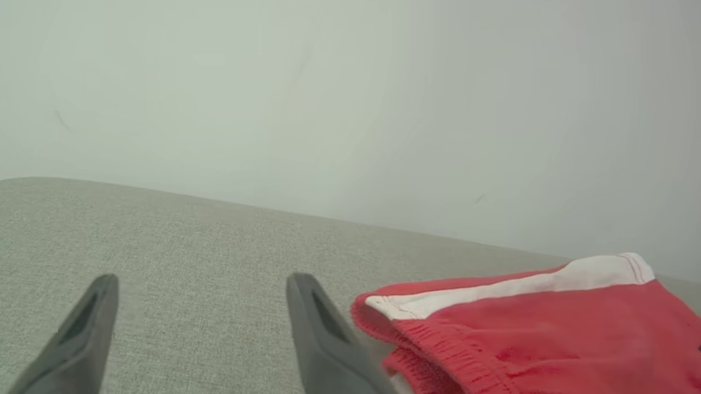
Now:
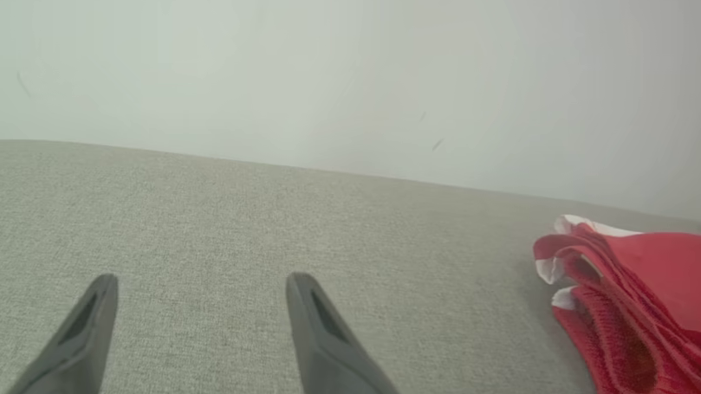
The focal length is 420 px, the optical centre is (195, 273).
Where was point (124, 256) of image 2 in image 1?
[151, 309]
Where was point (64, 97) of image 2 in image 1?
[96, 126]
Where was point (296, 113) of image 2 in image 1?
[331, 148]
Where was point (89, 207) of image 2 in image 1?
[117, 250]
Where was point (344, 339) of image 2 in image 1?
on the gripper
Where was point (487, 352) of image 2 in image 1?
out of view
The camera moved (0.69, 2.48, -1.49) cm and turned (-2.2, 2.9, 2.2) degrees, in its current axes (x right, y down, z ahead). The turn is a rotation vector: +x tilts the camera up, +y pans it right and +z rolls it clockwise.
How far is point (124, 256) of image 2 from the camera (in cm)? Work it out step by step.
In image 1: (151, 309)
Lens distortion: small
Corrected for the turn = (151, 309) rotated by (2.2, -2.9, -2.2) degrees = (131, 295)
Parallax in y = 295 - 256 = 39 px
Pixels from centre = 295 - 273 = 22 px
Depth = (focal length * move down - pixels from centre * move ahead) / parallax = (420 * 2.48 - 22 * (-1.49)) / 39 = (1041.6 - (-32.78)) / 39 = 1074.38 / 39 = 27.5 cm
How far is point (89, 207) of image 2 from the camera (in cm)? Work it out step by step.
In image 1: (117, 250)
Lens distortion: small
Corrected for the turn = (117, 250) rotated by (2.2, -2.9, -2.2) degrees = (93, 237)
Parallax in y = 237 - 207 = 30 px
Pixels from centre = 237 - 273 = -36 px
Depth = (focal length * move down - pixels from centre * move ahead) / parallax = (420 * 2.48 - (-36) * (-1.49)) / 30 = (1041.6 - 53.64) / 30 = 987.96 / 30 = 32.9 cm
